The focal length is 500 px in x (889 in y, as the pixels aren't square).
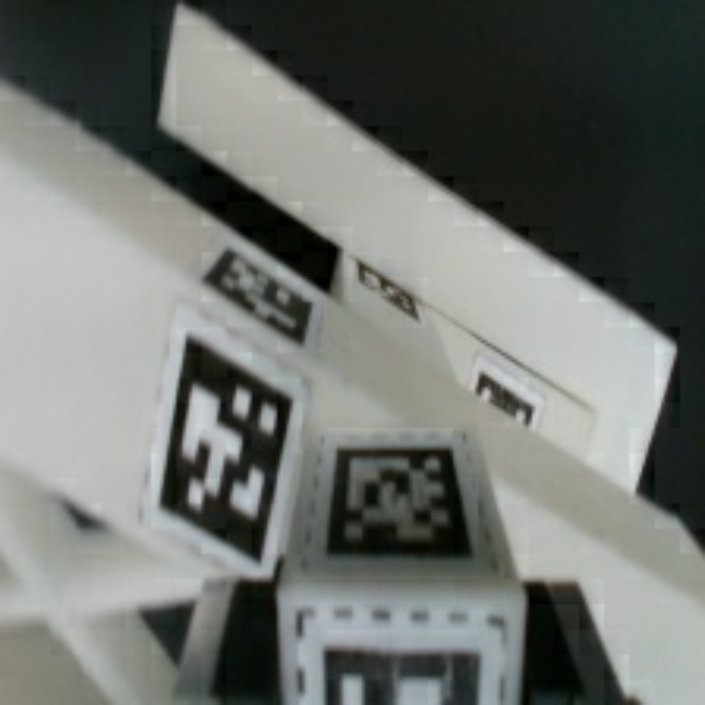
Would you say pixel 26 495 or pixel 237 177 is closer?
pixel 26 495

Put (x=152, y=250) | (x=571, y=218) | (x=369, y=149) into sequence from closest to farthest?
(x=152, y=250) < (x=369, y=149) < (x=571, y=218)

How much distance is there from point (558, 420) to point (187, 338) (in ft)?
0.412

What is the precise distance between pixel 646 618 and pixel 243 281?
3.59 inches

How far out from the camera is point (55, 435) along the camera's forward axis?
92 mm

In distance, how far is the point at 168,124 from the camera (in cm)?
15.3

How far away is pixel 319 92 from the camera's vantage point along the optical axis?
0.172 metres

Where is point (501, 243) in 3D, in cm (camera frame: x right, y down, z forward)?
(4.6, -1.9, 15.9)

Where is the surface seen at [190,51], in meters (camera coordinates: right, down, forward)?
(-0.050, -0.050, 0.151)

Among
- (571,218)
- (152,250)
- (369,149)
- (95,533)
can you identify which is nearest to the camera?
(152,250)

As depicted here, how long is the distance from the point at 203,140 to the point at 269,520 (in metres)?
0.086

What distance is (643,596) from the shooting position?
4.00 inches

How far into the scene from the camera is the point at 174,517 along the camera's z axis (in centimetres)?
9.5

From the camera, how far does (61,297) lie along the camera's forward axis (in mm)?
88

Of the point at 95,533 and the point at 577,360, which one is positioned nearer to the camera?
the point at 95,533

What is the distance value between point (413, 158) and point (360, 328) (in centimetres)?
7.3

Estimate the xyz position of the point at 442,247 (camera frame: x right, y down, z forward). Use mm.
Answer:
(27, -18, 159)

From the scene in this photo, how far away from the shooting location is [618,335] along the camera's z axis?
0.533 feet

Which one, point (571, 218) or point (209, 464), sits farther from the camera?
point (571, 218)

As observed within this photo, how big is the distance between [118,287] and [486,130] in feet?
0.426

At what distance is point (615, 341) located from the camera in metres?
0.163

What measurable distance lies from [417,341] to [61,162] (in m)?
0.085

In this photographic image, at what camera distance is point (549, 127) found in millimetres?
177
